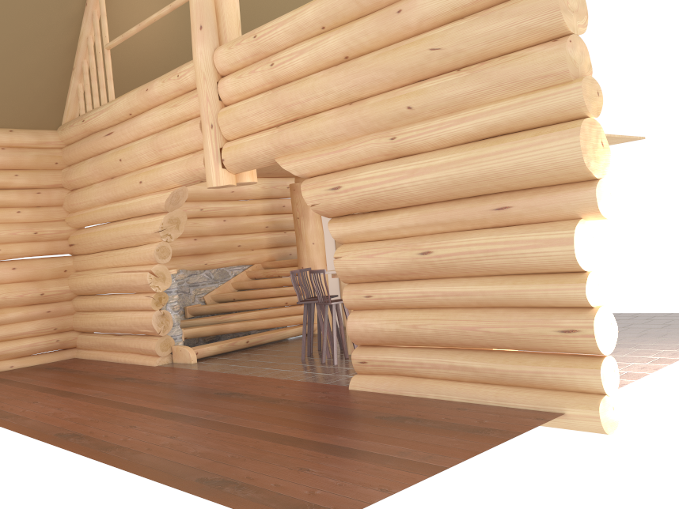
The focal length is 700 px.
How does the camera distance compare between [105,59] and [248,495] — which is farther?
[105,59]

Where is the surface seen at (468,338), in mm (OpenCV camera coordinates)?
(1226, 804, 6744)

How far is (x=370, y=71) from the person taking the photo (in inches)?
291

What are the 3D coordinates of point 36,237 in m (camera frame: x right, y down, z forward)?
(-5.65, -0.32, 12.96)

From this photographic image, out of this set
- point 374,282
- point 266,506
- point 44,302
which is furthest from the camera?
point 44,302

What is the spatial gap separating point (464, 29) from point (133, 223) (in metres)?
7.01

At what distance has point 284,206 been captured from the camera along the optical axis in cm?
1474

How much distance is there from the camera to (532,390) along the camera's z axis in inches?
249

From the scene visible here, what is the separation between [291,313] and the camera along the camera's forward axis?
13258 millimetres

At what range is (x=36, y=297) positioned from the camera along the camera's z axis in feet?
42.2

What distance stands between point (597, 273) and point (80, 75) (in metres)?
10.3

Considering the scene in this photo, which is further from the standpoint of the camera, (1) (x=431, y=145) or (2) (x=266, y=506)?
(1) (x=431, y=145)

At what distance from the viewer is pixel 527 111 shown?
616 cm

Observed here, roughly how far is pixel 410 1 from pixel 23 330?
949 centimetres

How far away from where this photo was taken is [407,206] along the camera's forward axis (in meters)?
7.42

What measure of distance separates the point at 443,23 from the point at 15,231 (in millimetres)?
9198

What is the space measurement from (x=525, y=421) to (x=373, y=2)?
178 inches

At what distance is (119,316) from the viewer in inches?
473

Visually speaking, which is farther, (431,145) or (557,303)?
(431,145)

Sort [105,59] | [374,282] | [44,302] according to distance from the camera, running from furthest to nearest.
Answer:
[44,302]
[105,59]
[374,282]

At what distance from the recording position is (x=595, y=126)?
5964mm

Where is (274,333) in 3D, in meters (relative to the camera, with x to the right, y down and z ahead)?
(-1.16, 1.41, 12.47)

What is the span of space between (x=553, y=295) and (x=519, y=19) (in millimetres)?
2406
